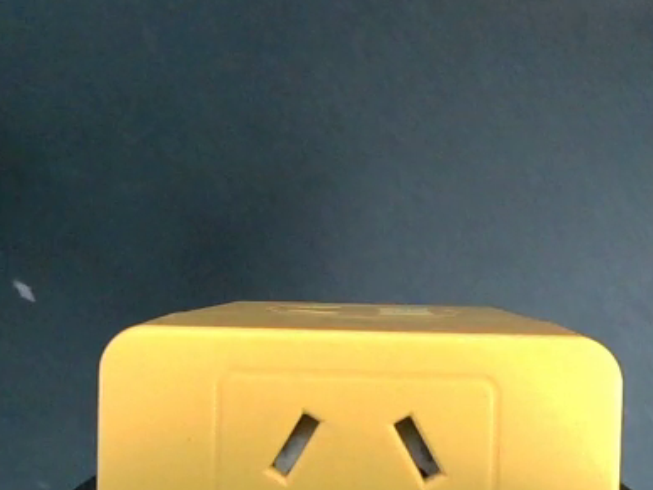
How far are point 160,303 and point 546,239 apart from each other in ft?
0.41

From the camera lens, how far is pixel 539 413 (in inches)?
2.72

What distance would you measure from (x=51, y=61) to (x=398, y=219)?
11.5cm

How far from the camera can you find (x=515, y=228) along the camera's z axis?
20.9 centimetres

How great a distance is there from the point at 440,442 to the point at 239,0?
16.9 centimetres

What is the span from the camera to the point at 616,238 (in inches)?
8.25

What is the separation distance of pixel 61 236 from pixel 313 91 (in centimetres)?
8.9

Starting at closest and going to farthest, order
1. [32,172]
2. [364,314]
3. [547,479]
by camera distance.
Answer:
[547,479]
[364,314]
[32,172]

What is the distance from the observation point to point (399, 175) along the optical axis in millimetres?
207

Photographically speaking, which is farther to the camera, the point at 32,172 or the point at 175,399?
the point at 32,172

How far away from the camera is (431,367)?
7.0cm

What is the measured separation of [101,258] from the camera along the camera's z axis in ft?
0.67

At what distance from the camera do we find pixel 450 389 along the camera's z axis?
7.0cm

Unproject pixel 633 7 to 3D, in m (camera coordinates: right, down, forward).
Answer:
(0.097, -0.075, 0.207)

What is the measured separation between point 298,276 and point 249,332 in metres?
0.14

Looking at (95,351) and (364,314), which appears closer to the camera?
(364,314)

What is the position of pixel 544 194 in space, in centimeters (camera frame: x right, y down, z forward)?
(6.9, -1.6, 20.9)

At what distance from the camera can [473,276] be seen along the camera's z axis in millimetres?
209

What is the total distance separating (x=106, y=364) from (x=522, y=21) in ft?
0.59

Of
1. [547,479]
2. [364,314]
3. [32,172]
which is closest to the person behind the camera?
[547,479]

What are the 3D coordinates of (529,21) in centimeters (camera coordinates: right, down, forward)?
(6.3, -7.0, 20.6)

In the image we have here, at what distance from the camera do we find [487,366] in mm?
70

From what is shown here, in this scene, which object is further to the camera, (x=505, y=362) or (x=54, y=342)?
(x=54, y=342)
